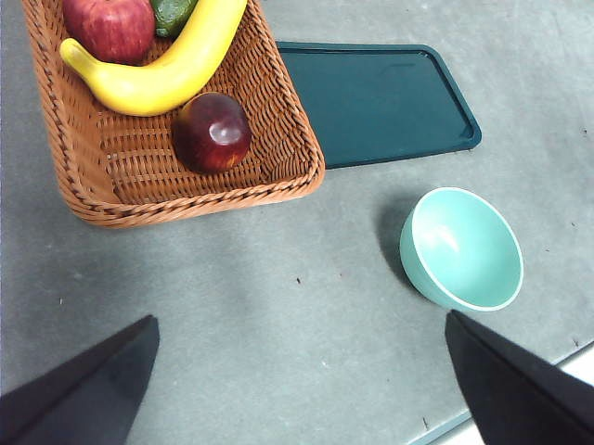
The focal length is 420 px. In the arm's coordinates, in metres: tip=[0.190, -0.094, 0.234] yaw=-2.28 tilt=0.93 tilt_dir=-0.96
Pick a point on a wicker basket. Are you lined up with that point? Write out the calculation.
Wicker basket: pixel (84, 175)
Where the gripper would land if lowered straight down: (208, 412)
Error right in the picture ≈ -0.107 m
Error up in the picture ≈ 0.136 m
Picture right, in the arm's axes = (cos(yaw), sin(yaw)) = (cos(-2.28), sin(-2.28)) = (-0.651, -0.759)
Picture up, in the arm's axes = (-sin(yaw), cos(yaw)) = (0.759, -0.651)
Move = error right × picture right + error up × picture up = -0.107 × (-0.651, -0.759) + 0.136 × (0.759, -0.651) = (0.173, -0.007) m
Target = tip + move = (0.190, -0.094) + (0.173, -0.007) = (0.363, -0.101) m
Length of the move = √(0.173² + (-0.007)²) = 0.173 m
Lined up (within 0.02 m)? 0.173 ≥ 0.02, so no
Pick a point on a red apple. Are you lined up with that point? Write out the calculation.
Red apple: pixel (109, 26)
Where the gripper would land if lowered straight down: (208, 412)
Error right in the picture ≈ -0.116 m
Error up in the picture ≈ 0.259 m
Picture right, in the arm's axes = (cos(yaw), sin(yaw)) = (cos(-2.28), sin(-2.28)) = (-0.651, -0.759)
Picture up, in the arm's axes = (-sin(yaw), cos(yaw)) = (0.759, -0.651)
Move = error right × picture right + error up × picture up = -0.116 × (-0.651, -0.759) + 0.259 × (0.759, -0.651) = (0.272, -0.081) m
Target = tip + move = (0.190, -0.094) + (0.272, -0.081) = (0.462, -0.175) m
Length of the move = √(0.272² + (-0.081)²) = 0.284 m
Lined up (within 0.02 m)? 0.284 ≥ 0.02, so no
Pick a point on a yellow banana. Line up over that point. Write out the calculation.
Yellow banana: pixel (159, 70)
Where the gripper would land if lowered straight down: (208, 412)
Error right in the picture ≈ -0.077 m
Error up in the picture ≈ 0.245 m
Picture right, in the arm's axes = (cos(yaw), sin(yaw)) = (cos(-2.28), sin(-2.28)) = (-0.651, -0.759)
Picture up, in the arm's axes = (-sin(yaw), cos(yaw)) = (0.759, -0.651)
Move = error right × picture right + error up × picture up = -0.077 × (-0.651, -0.759) + 0.245 × (0.759, -0.651) = (0.236, -0.101) m
Target = tip + move = (0.190, -0.094) + (0.236, -0.101) = (0.426, -0.195) m
Length of the move = √(0.236² + (-0.101)²) = 0.257 m
Lined up before moving (within 0.02 m)? 0.257 ≥ 0.02, so no
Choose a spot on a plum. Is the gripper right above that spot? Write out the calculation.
Plum: pixel (211, 131)
Where the gripper would land if lowered straight down: (208, 412)
Error right in the picture ≈ -0.030 m
Error up in the picture ≈ 0.188 m
Picture right, in the arm's axes = (cos(yaw), sin(yaw)) = (cos(-2.28), sin(-2.28)) = (-0.651, -0.759)
Picture up, in the arm's axes = (-sin(yaw), cos(yaw)) = (0.759, -0.651)
Move = error right × picture right + error up × picture up = -0.030 × (-0.651, -0.759) + 0.188 × (0.759, -0.651) = (0.162, -0.100) m
Target = tip + move = (0.190, -0.094) + (0.162, -0.100) = (0.352, -0.194) m
Length of the move = √(0.162² + (-0.100)²) = 0.190 m
Lined up (within 0.02 m)? 0.190 ≥ 0.02, so no
